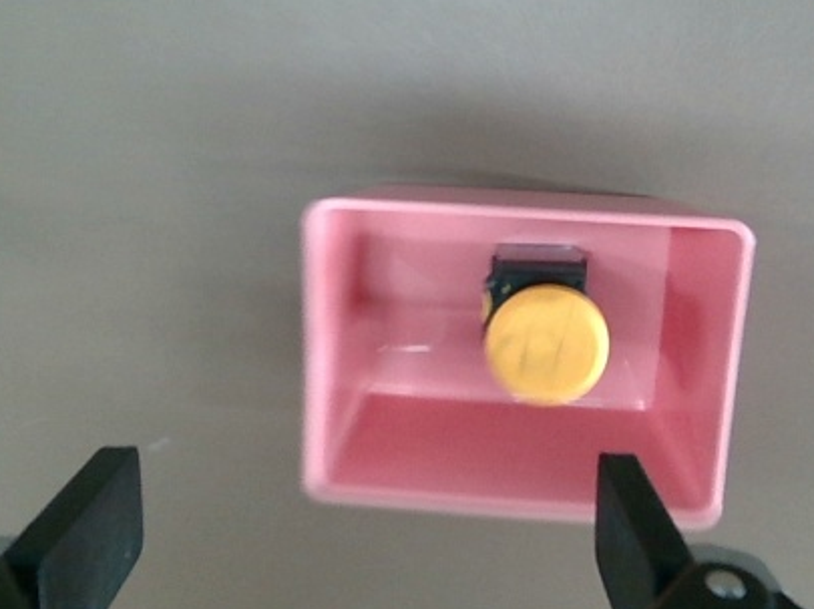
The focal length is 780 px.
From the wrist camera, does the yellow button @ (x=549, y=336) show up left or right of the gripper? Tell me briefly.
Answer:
Compared with the jaws, the yellow button @ (x=549, y=336) is off to the right.
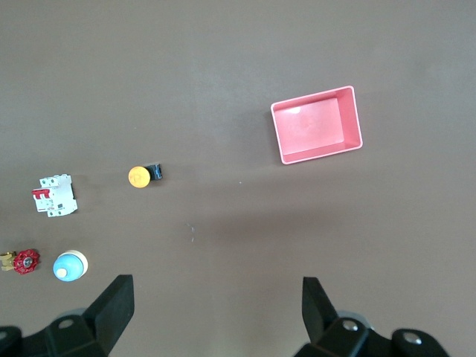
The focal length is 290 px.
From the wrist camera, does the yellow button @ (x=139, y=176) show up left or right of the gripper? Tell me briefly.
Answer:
Compared with the jaws, the yellow button @ (x=139, y=176) is off to the left.
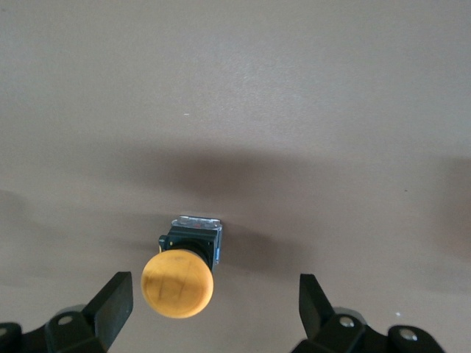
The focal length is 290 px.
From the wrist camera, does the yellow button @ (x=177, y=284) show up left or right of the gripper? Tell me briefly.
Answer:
Compared with the jaws, the yellow button @ (x=177, y=284) is off to the left.
